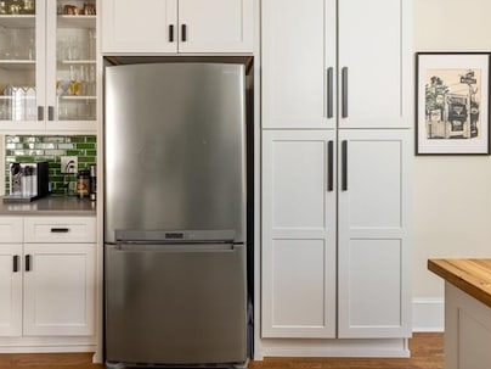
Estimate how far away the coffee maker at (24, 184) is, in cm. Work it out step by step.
Edge pixels: (9, 181), (49, 181)
Actual span ≈ 26.5 cm
Apparent span = 49 − 9 = 40 px
Focal length ≈ 400 px
Distance from the camera = focal length × actual span ÷ apparent span = 400 × 26.5 ÷ 40 = 265.0 cm
